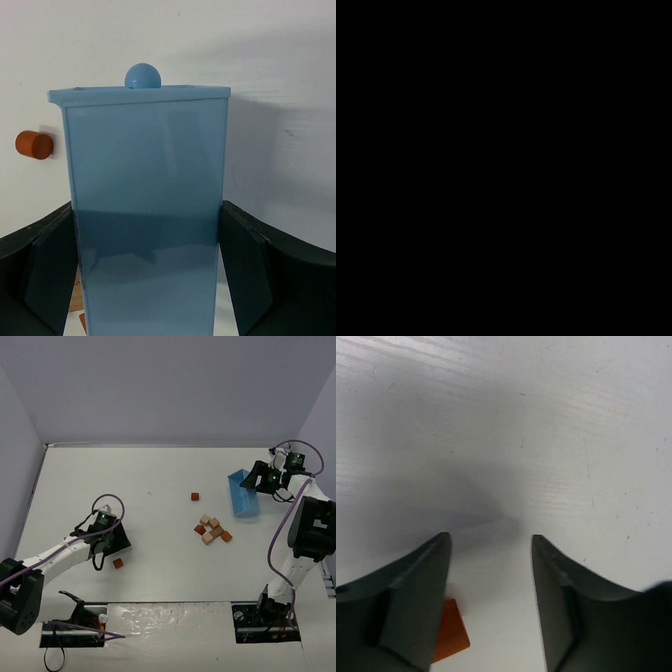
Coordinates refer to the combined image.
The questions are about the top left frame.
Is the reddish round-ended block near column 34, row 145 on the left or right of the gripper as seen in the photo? left
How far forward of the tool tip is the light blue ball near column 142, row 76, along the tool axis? 2.9 cm
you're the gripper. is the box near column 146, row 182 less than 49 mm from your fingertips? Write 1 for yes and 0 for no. 1
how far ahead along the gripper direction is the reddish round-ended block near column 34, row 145 12.7 cm
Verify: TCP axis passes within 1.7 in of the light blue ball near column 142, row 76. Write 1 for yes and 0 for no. 0
